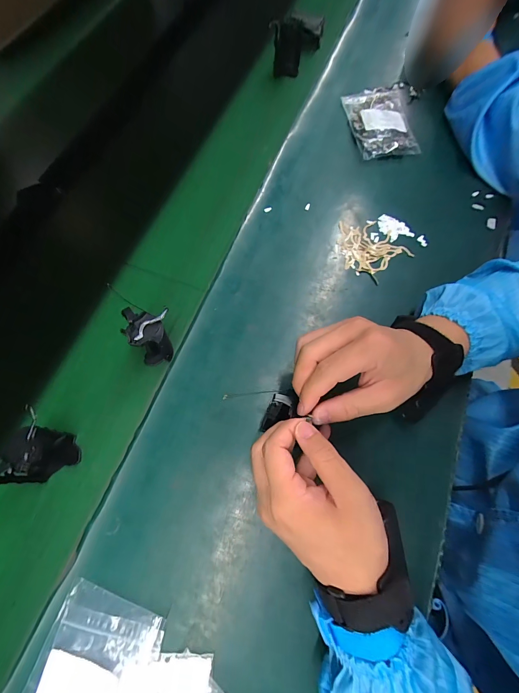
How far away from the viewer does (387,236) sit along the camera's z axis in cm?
43.5

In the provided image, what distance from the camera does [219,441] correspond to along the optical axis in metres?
0.339

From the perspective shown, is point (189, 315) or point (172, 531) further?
point (189, 315)

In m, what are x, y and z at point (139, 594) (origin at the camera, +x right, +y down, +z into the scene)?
(-0.115, 0.236, 0.277)

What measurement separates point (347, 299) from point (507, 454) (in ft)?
0.818

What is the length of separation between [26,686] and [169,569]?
0.143 meters

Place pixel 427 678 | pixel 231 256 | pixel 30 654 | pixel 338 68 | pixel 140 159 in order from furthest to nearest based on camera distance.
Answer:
1. pixel 140 159
2. pixel 338 68
3. pixel 231 256
4. pixel 30 654
5. pixel 427 678

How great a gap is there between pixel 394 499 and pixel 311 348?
213 mm

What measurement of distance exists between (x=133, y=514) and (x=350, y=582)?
217 millimetres

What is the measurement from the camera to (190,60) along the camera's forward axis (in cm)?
94.2

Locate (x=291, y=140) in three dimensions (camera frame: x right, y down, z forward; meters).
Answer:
(0.047, -0.321, 0.477)

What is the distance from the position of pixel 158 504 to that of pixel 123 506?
3.6 centimetres

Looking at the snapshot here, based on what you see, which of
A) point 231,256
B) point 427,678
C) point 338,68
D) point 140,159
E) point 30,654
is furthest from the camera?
point 140,159

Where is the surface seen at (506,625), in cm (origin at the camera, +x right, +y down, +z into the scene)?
(17.9, 20.4, 22.3)

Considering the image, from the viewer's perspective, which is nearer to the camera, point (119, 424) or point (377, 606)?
point (377, 606)

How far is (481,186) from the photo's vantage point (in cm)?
46.4

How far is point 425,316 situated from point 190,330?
10.61 inches

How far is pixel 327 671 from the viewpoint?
0.792 ft

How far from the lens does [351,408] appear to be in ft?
0.842

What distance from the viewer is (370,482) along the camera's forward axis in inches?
14.10

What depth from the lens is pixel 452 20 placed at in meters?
0.539

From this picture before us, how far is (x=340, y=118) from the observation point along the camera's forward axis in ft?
1.695

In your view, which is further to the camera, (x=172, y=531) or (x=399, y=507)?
(x=399, y=507)
